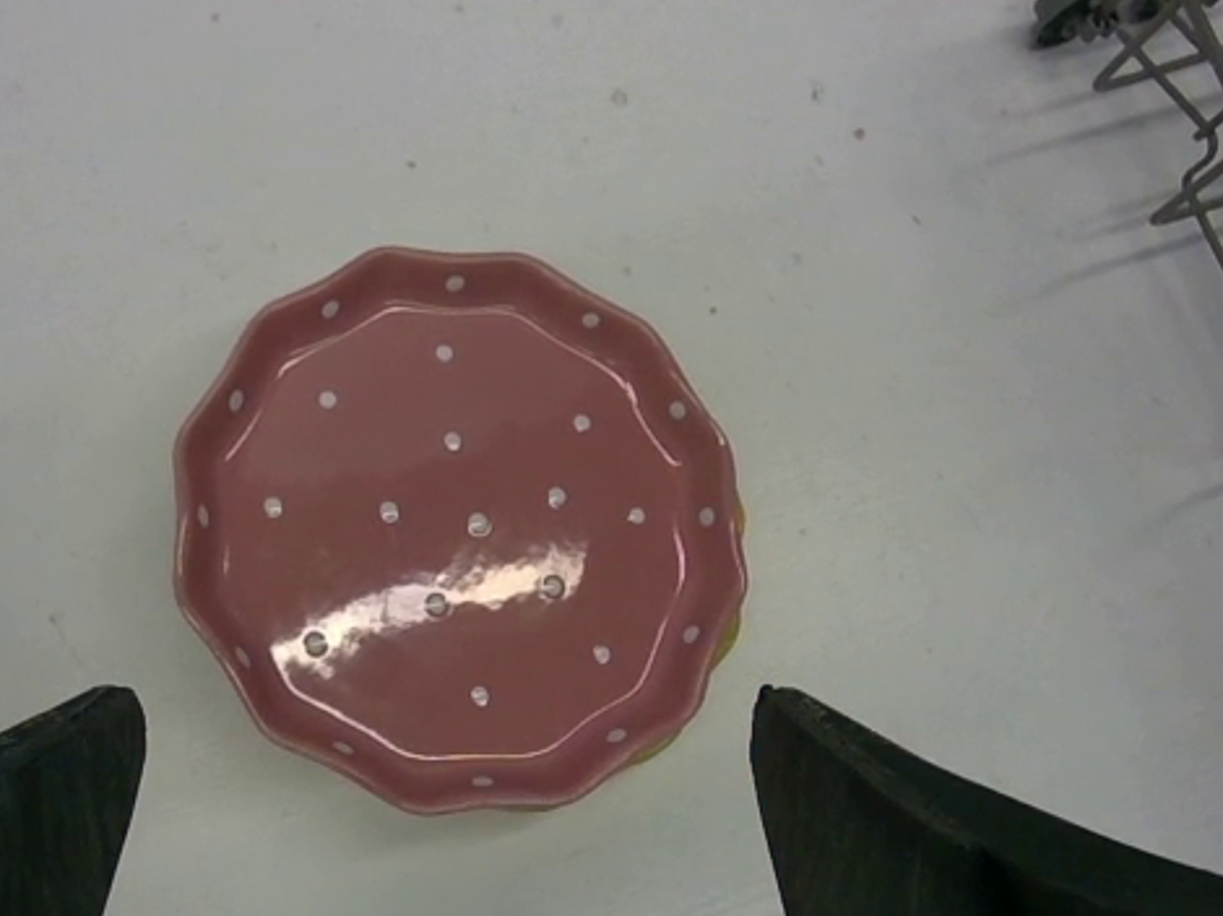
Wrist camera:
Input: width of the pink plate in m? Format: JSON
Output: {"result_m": 0.191}
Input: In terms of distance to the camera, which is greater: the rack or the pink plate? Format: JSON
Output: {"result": "rack"}
